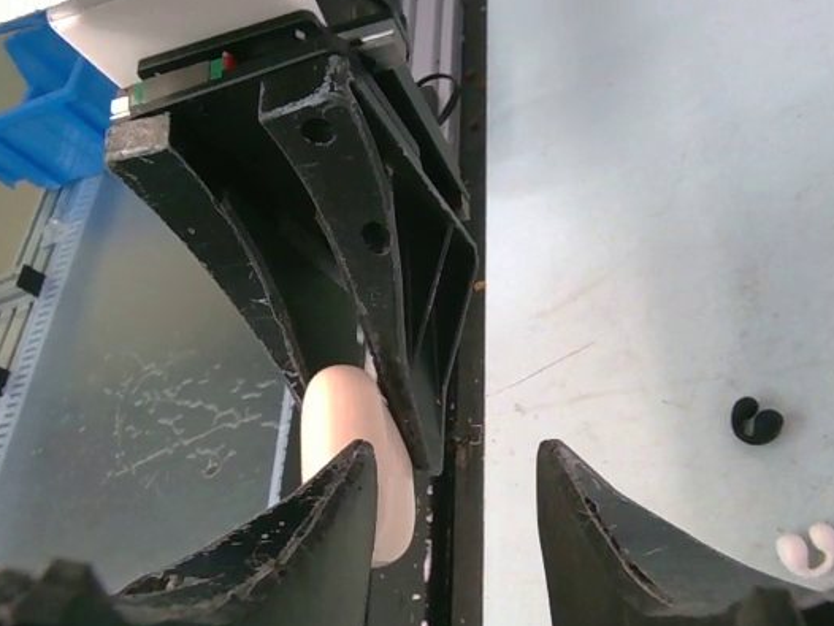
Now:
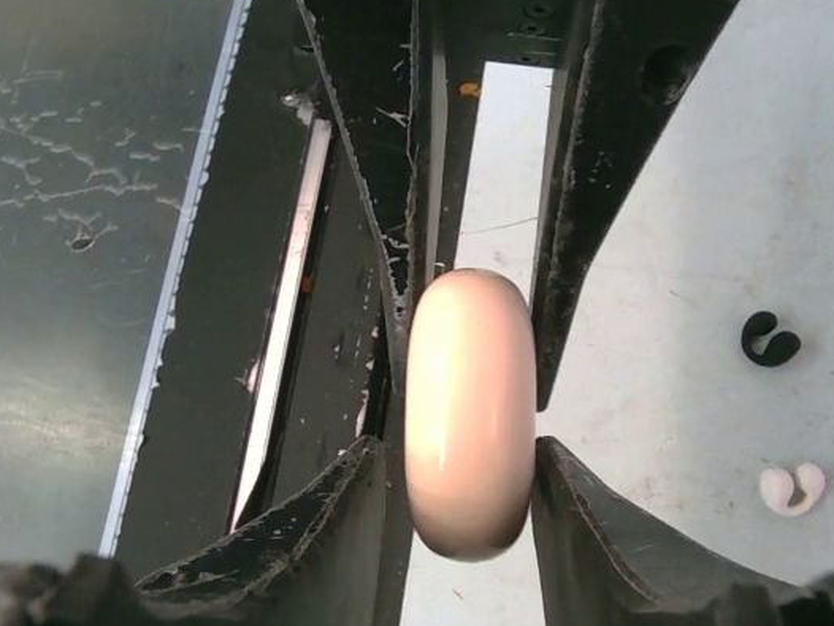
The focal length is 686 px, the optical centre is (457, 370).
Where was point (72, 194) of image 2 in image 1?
[204, 435]
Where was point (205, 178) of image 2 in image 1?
[293, 401]
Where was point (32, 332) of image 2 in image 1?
[181, 545]
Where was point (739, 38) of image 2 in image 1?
[677, 190]
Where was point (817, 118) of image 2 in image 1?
[756, 231]
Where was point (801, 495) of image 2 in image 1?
[820, 555]
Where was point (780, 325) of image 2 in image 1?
[762, 406]
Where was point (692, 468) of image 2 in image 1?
hidden
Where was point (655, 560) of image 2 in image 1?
on the gripper
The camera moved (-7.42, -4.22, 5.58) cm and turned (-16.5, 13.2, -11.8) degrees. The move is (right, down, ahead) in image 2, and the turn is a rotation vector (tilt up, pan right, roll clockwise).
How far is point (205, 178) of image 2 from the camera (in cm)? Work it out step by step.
Match in image 1: (293, 401)
Lens distortion: small
With the camera's turn undone = (293, 401) rotated by (16.5, -13.2, 11.8) degrees = (121, 137)
Parallax in x = 121 − 205 = -84 px
Pixels from centre = 121 − 457 = -336 px
Depth = (focal length × move right − pixels from centre × move ahead) / parallax = (686 × (-7.42) − (-336) × 5.58) / (-84) = (-5090.12 − (-1874.88)) / (-84) = -3215.24 / (-84) = 38.3 cm
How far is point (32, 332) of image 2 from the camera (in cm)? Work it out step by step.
Match in image 1: (181, 545)
Lens distortion: small
With the camera's turn undone = (181, 545) rotated by (16.5, -13.2, 11.8) degrees = (-30, 270)
Parallax in x = -30 − 32 = -62 px
Pixels from centre = -30 − 457 = -487 px
Depth = (focal length × move right − pixels from centre × move ahead) / parallax = (686 × (-7.42) − (-487) × 5.58) / (-62) = (-5090.12 − (-2717.46)) / (-62) = -2372.66 / (-62) = 38.3 cm
